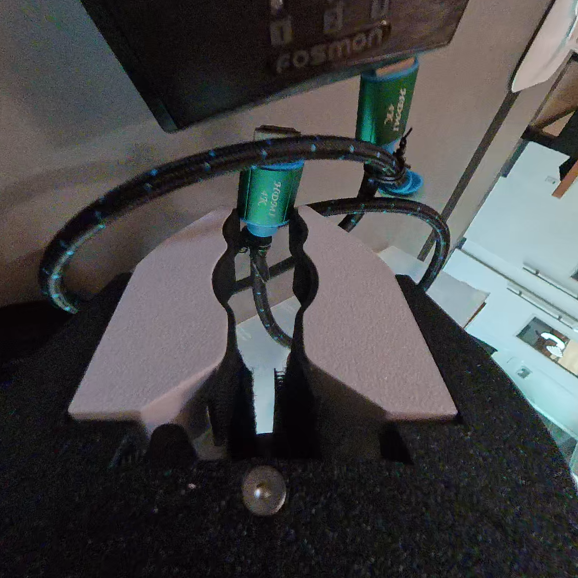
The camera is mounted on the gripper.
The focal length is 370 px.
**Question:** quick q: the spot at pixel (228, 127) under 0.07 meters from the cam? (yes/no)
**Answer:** no

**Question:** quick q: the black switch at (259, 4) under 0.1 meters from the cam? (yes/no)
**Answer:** yes

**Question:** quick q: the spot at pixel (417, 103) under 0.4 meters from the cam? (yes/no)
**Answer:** yes

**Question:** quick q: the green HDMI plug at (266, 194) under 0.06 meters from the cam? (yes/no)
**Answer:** no

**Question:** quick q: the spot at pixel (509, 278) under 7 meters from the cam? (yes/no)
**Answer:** yes

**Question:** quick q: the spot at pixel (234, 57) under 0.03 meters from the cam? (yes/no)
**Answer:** no

